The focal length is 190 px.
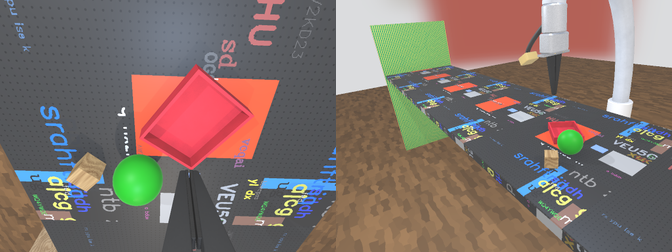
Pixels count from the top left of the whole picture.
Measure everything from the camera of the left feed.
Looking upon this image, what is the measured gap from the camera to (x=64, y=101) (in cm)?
23.3

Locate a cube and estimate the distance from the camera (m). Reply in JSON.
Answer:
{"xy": [87, 172], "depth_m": 0.252}

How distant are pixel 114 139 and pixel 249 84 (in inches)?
7.36

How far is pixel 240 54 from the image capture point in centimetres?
20.3

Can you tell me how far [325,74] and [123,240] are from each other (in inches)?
17.44

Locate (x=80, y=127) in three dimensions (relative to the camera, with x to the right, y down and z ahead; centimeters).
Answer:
(-11.7, 0.2, 25.3)

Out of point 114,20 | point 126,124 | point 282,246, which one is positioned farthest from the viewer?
point 282,246

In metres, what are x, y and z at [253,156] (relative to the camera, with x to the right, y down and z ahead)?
(0.125, 0.045, 0.277)

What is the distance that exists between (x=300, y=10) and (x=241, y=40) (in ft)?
0.190

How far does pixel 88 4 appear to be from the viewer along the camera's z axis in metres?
0.180

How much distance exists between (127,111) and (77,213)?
0.242 metres

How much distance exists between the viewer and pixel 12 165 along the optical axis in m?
0.289

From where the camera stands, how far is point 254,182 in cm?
30.5

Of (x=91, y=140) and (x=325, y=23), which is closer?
(x=325, y=23)

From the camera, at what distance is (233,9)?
182 mm

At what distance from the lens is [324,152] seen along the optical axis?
10.69 inches

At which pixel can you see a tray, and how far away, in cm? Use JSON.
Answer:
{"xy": [195, 119], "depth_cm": 24.2}

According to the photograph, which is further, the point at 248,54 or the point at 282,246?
the point at 282,246

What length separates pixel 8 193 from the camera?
1.355 meters

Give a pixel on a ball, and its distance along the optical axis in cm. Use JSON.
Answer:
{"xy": [137, 180], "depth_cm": 22.3}
